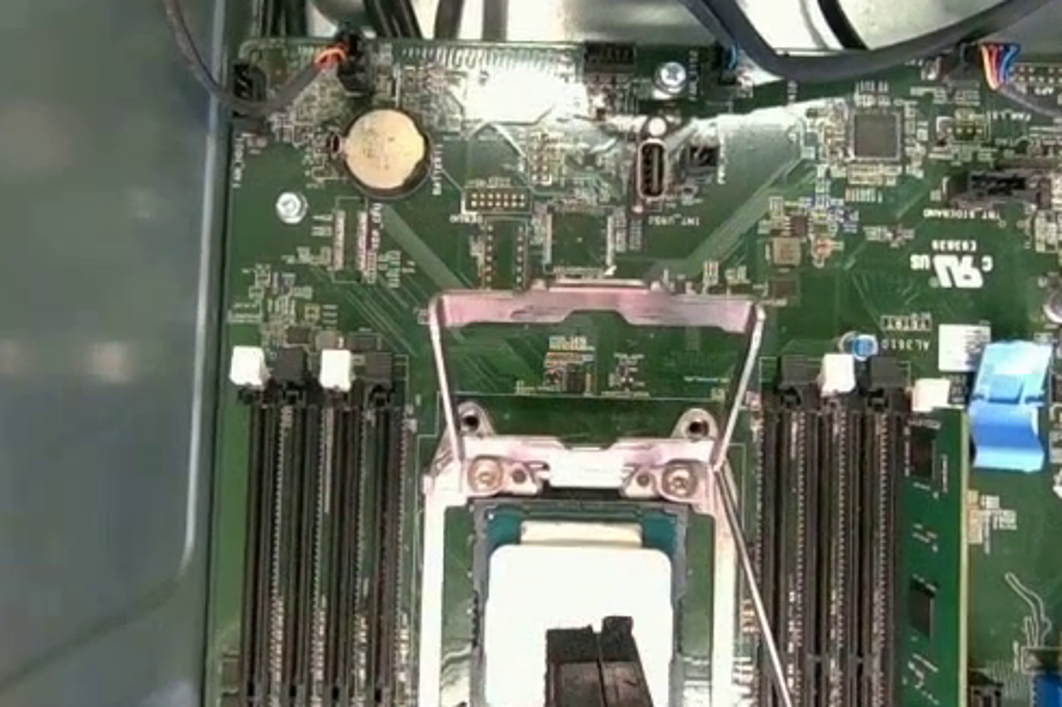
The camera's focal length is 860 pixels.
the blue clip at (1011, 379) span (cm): 3
